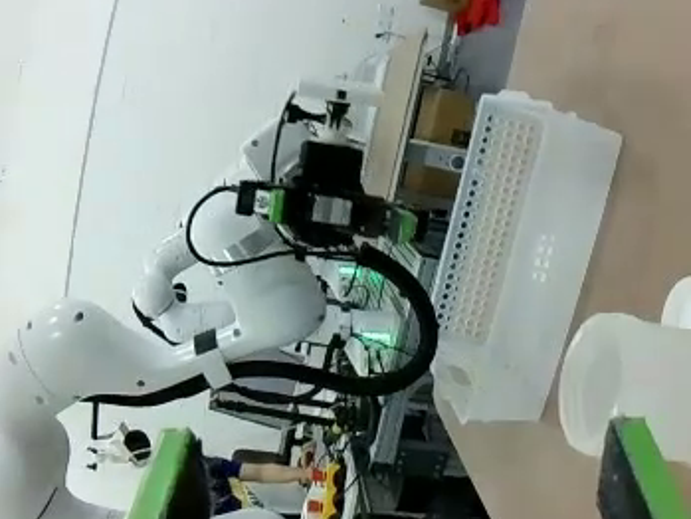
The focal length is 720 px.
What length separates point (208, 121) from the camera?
421.1 cm

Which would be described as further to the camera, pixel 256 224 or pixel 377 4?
pixel 377 4

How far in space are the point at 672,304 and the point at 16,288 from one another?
4387mm

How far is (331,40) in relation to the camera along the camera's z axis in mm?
4252

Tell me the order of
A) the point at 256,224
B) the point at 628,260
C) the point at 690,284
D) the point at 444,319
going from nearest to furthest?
the point at 690,284
the point at 628,260
the point at 256,224
the point at 444,319

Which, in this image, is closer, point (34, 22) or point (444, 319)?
point (444, 319)

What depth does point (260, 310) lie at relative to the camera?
0.734m

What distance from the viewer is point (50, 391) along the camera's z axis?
0.707 metres

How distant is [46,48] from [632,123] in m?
4.002

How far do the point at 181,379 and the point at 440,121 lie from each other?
3.029 metres

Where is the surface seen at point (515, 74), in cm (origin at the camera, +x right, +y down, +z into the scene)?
(21.6, -23.6, 87.9)

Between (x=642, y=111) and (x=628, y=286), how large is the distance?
0.144 meters

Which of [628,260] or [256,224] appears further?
[256,224]

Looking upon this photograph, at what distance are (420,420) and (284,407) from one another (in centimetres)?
56.8

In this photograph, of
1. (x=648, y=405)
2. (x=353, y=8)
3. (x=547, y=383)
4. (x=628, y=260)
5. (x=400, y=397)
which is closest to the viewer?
(x=648, y=405)

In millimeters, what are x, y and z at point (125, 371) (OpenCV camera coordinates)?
(-233, 119, 733)

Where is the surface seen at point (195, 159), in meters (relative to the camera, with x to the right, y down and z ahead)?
(-0.910, -0.600, 4.251)

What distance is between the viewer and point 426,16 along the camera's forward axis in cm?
432.7

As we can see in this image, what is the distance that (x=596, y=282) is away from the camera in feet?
1.871

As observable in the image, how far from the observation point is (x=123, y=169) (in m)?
4.168

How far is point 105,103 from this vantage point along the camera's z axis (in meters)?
4.029

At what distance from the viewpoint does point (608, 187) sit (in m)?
0.576

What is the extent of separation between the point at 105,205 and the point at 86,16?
113.2 centimetres
